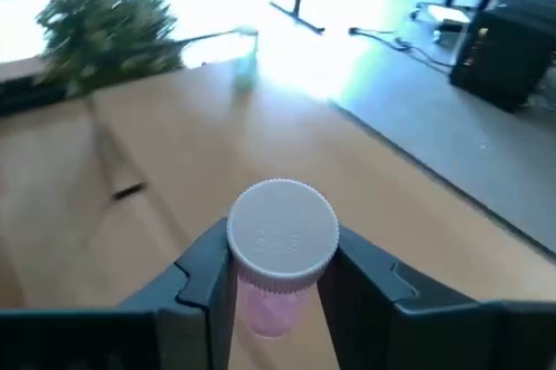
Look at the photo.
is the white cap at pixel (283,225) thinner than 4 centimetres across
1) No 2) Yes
2) Yes
